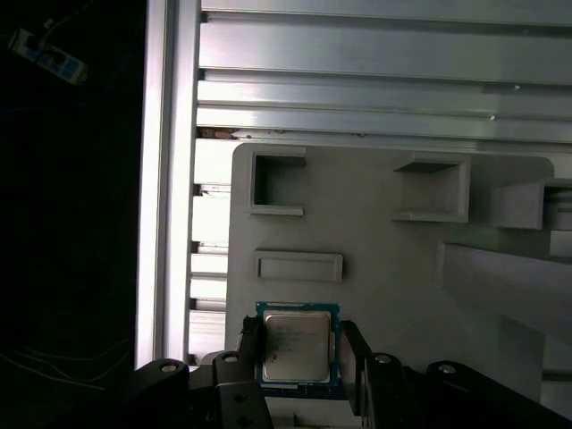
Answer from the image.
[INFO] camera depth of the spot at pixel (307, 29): 24.3 cm
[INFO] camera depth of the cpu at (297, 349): 15.5 cm
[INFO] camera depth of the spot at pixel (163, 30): 24.2 cm
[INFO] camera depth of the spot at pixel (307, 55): 24.4 cm
